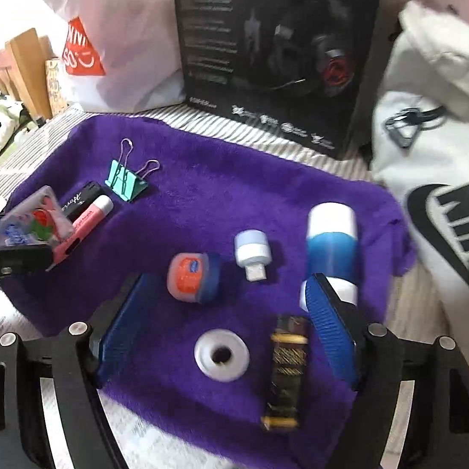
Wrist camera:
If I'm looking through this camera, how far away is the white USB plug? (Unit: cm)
17 centimetres
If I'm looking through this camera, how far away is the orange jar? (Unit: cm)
17 centimetres
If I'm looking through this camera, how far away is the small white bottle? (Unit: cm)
13 centimetres
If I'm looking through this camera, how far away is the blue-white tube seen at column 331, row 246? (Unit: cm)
16 centimetres
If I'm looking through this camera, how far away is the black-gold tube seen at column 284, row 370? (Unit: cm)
13 centimetres
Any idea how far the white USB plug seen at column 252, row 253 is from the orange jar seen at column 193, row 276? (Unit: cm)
4 centimetres
